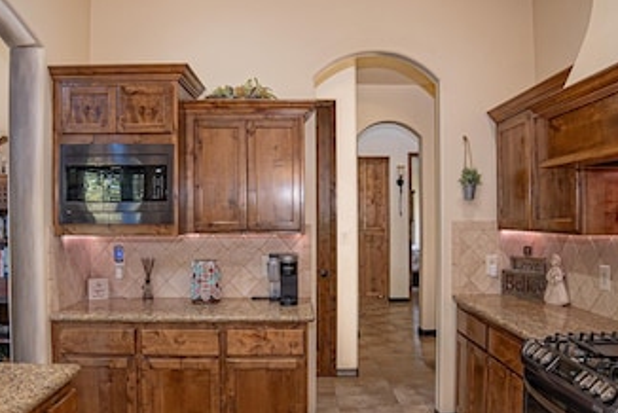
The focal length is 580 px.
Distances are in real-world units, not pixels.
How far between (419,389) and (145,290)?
272cm

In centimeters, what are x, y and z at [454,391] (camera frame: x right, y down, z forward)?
(105, 137, 446)

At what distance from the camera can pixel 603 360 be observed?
2484mm

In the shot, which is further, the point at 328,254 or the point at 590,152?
the point at 328,254

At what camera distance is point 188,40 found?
433 cm

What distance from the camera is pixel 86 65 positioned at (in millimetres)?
3873

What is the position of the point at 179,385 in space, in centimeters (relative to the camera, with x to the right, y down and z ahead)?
(-82, 112, 358)

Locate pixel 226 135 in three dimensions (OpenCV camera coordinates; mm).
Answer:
(-573, -483, 3937)

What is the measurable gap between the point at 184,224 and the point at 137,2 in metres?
1.77

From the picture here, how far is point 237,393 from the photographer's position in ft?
11.8

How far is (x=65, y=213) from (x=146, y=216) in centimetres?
53

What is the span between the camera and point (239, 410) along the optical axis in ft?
11.8

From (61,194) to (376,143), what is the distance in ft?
25.4

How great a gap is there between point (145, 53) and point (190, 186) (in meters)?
1.17

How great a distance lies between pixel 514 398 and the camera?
3327mm

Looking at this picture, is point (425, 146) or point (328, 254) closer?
point (328, 254)

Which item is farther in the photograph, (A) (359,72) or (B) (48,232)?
(A) (359,72)

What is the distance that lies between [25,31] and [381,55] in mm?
2549

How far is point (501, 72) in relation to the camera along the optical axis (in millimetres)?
4576

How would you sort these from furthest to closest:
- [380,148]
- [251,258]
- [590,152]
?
[380,148], [251,258], [590,152]

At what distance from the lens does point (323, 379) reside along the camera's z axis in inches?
222

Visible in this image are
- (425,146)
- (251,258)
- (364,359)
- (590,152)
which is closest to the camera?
(590,152)

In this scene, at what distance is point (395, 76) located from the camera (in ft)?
23.6
